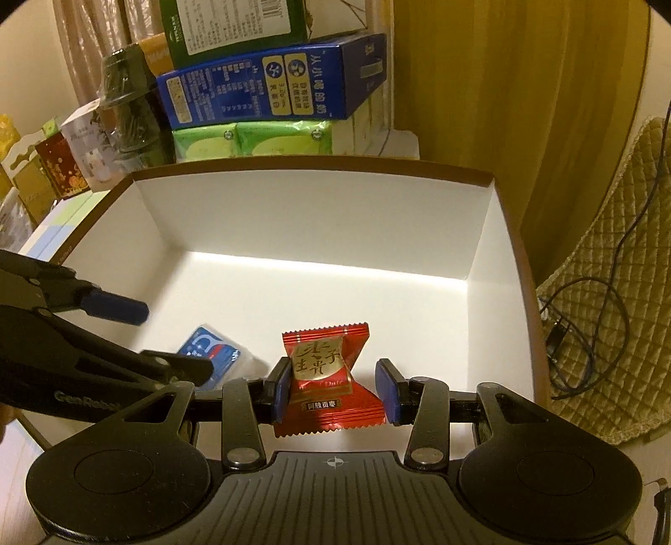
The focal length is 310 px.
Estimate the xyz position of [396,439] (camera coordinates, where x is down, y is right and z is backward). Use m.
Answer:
(0.103, 0.044, -0.198)

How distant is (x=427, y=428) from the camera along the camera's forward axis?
6.8 centimetres

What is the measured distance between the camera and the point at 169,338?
26.9 centimetres

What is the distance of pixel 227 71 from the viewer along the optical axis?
29.7cm

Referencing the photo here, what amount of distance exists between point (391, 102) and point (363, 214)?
0.350 metres

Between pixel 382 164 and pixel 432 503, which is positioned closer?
pixel 432 503

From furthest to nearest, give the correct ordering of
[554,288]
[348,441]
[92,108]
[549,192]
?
[554,288], [549,192], [92,108], [348,441]

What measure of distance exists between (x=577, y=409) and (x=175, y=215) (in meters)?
0.725

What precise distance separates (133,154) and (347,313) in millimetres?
439

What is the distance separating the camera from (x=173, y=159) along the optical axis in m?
0.463

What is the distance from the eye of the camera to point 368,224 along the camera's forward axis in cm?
25.6

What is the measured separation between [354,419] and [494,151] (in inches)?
22.59

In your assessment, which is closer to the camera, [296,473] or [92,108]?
[296,473]

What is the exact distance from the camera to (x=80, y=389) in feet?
0.252

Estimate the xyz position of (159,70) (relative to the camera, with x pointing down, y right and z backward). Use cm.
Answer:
(-33.6, -26.5, -33.6)

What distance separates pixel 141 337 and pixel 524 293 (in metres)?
0.322

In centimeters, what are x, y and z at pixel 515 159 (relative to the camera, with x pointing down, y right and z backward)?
(-25.3, 35.2, -49.8)

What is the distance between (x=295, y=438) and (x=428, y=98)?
535 millimetres

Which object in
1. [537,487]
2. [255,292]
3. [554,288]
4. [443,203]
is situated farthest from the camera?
[554,288]

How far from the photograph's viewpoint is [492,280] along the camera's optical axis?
19.2 cm

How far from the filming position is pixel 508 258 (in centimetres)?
16.1

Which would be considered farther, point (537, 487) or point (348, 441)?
point (348, 441)

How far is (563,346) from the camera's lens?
0.528 meters
